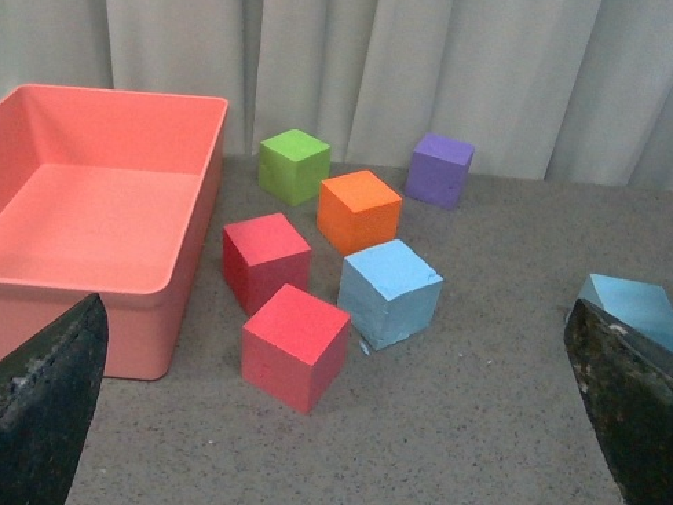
**Question:** What is the lateral distance, with direction, from the gripper tips to the orange cube at <359, 208>?
**Answer:** 0.067 metres to the right

**Question:** Along the approach direction, how far is the orange cube at <359, 208> past the fingertips?
**Answer:** 0.387 metres

